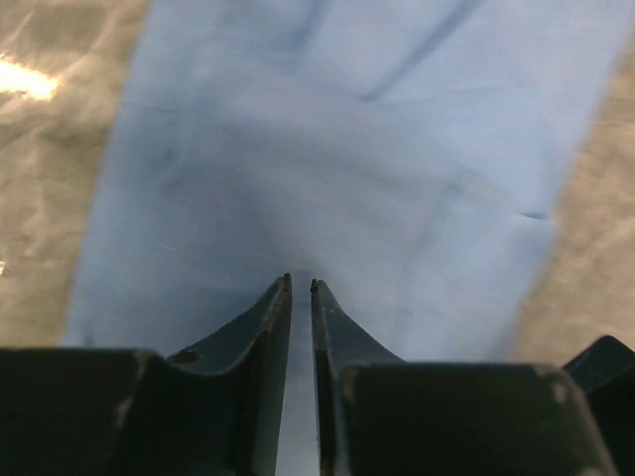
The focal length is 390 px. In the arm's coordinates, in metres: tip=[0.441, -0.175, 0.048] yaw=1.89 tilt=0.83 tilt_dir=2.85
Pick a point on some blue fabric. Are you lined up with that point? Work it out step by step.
Blue fabric: at (378, 148)
Going straight down, the gripper lands at: (264, 264)
Gap right in the picture ≈ 0.060 m
Gap up in the picture ≈ 0.053 m
Picture right, in the arm's axes = (cos(yaw), sin(yaw)) = (cos(1.89), sin(1.89)) = (-0.314, 0.949)
Picture up, in the arm's axes = (-sin(yaw), cos(yaw)) = (-0.949, -0.314)
Move = gap right · picture right + gap up · picture up = 0.060 · (-0.314, 0.949) + 0.053 · (-0.949, -0.314) = (-0.069, 0.040) m
Goal = tip + move = (0.441, -0.175) + (-0.069, 0.040) = (0.372, -0.135) m
Length of the move = √((-0.069)² + 0.040²) = 0.080 m
Lined up (within 0.02 m)? 0.080 ≥ 0.02, so no
